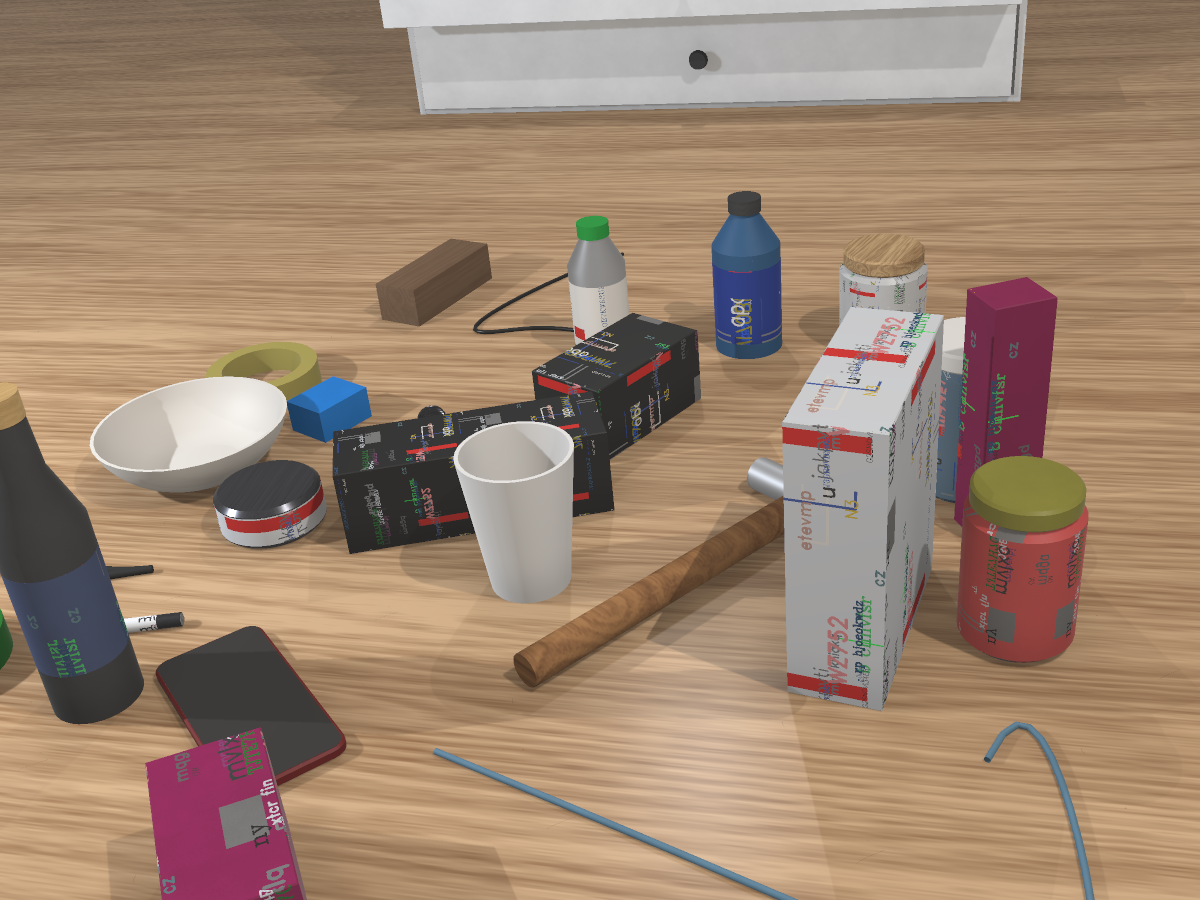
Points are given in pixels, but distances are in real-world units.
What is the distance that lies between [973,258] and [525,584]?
0.72 meters

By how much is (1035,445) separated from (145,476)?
0.69 metres

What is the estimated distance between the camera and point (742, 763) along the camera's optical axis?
2.588 ft

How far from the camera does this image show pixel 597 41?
194.4 centimetres

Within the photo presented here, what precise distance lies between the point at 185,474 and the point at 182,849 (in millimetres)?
459

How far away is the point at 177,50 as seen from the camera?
2.63 meters

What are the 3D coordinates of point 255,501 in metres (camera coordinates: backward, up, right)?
(-1.032, -0.040, -0.269)

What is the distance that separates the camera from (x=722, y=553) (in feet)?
3.09

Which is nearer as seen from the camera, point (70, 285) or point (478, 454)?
point (478, 454)

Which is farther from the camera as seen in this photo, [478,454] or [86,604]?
[478,454]

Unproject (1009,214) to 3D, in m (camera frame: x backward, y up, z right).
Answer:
(-1.503, 0.268, 0.466)

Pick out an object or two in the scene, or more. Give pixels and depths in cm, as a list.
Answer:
- box [1004,376]: 89.0 cm
- bottle [747,281]: 120.7 cm

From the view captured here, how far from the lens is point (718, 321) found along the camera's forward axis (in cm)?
124.7

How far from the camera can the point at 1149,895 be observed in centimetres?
68.1

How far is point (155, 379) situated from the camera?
132.2 cm

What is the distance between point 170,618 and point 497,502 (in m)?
0.26

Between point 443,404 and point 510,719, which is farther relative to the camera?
point 443,404

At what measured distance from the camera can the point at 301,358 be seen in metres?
1.28
